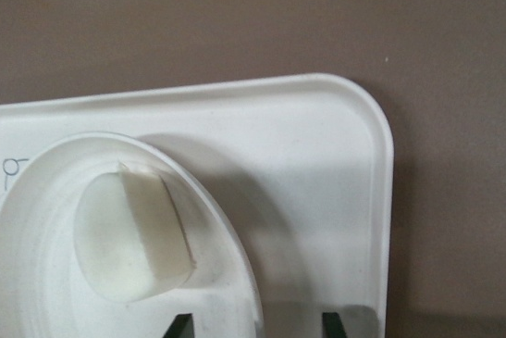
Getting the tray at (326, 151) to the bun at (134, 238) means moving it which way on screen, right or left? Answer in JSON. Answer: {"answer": "left"}
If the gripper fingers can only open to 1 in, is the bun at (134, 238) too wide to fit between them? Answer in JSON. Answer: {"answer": true}
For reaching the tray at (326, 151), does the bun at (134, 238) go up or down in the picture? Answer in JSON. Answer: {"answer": "up"}
